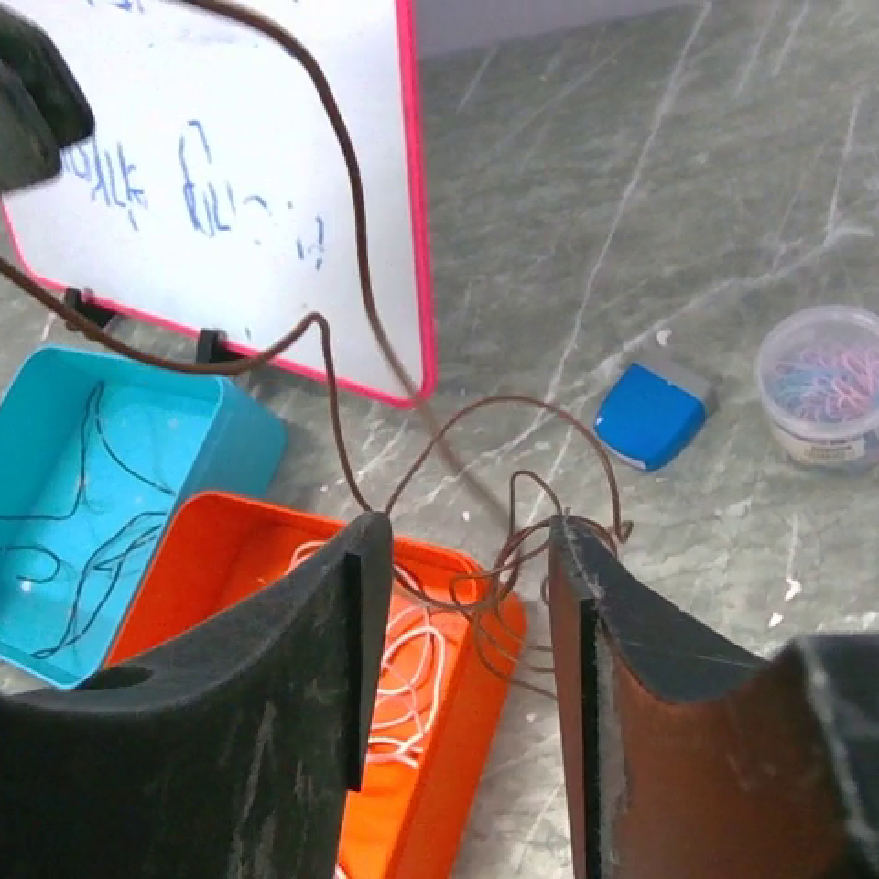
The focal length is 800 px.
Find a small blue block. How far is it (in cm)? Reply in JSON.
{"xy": [660, 401], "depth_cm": 38.4}
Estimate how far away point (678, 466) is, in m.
0.391
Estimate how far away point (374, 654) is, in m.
0.133
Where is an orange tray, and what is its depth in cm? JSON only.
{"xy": [235, 539], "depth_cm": 44.8}
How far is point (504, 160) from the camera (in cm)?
52.0
